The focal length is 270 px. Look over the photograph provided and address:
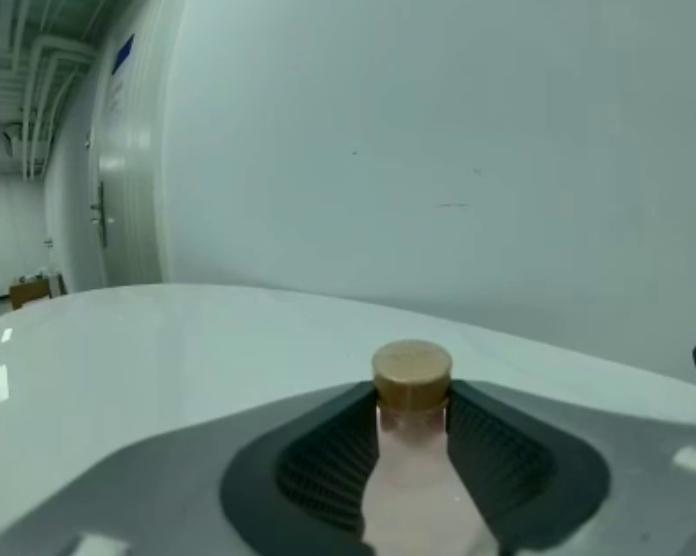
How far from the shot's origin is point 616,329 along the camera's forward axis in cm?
26.4

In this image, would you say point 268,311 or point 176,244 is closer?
point 268,311

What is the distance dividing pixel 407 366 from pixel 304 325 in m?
0.298

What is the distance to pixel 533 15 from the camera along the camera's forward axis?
21.5 cm

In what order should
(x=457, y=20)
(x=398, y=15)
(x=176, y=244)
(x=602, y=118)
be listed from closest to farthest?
(x=602, y=118) < (x=457, y=20) < (x=398, y=15) < (x=176, y=244)

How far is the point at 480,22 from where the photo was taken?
0.842 ft

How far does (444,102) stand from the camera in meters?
0.319

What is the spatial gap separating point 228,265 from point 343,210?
34.3 centimetres

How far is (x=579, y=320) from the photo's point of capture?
0.955 ft

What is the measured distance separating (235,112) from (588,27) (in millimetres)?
671

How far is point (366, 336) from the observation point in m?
0.343

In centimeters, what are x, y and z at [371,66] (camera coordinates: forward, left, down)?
(35.8, -2.4, -33.8)

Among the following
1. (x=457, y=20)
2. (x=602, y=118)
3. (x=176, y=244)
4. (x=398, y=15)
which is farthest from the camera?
(x=176, y=244)

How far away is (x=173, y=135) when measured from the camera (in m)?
0.670

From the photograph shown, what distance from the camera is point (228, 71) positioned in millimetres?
519

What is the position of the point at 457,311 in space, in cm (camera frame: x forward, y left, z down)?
(38.3, -16.3, 5.4)

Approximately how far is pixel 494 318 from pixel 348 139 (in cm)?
36.5

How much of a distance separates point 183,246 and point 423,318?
681 millimetres

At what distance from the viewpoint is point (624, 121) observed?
0.650 feet

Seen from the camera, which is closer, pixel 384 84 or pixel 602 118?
pixel 602 118

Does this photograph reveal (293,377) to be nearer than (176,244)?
Yes

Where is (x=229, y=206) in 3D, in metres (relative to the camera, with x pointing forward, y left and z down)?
(0.587, 0.268, -0.153)

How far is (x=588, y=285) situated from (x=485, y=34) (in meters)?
0.393
